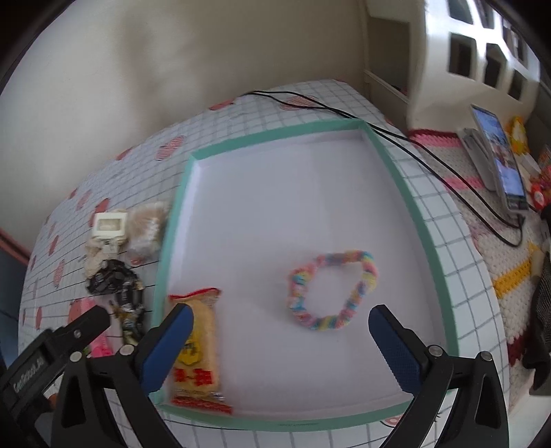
[INFO] the point at (354, 244) depth value: 176 millimetres.
[INFO] range the point at (354, 244) to the point at (253, 276): 92 millimetres.
[INFO] camera-to-point at (414, 327) distance: 133 millimetres.
